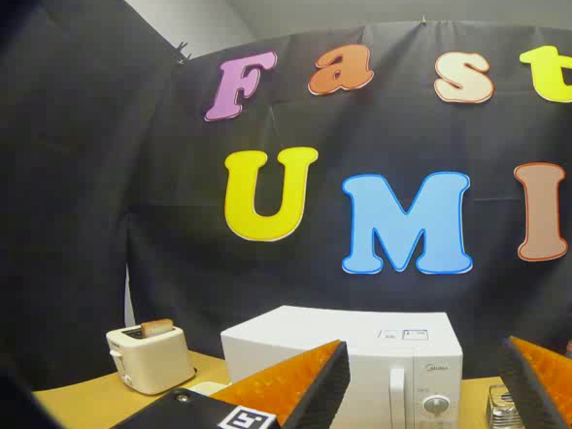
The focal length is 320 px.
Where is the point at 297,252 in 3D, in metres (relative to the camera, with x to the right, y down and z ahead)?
(0.030, 0.122, 0.897)

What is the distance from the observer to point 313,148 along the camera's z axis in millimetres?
930

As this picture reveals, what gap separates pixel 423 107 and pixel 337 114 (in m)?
0.261

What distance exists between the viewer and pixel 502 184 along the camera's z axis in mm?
662

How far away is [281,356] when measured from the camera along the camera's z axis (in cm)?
46.1

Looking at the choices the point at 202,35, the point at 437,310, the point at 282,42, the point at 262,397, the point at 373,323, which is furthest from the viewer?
the point at 202,35

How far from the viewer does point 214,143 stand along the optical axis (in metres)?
1.088

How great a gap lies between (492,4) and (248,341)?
234.3cm

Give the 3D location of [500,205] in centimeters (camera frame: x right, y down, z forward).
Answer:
(52.6, -2.9, 65.9)

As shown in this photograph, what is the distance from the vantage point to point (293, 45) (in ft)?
3.526

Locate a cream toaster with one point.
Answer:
(149,359)

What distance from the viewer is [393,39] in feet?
2.925

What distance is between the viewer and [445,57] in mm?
794

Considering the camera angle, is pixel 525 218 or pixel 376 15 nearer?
pixel 525 218

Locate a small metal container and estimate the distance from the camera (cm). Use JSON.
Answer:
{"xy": [504, 412], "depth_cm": 35.1}

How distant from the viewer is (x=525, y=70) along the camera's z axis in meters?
0.668

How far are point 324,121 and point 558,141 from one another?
69.2 cm

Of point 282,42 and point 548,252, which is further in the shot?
point 282,42

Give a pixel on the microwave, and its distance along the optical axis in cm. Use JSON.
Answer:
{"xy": [381, 377], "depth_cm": 39.5}

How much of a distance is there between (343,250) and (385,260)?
0.118 m
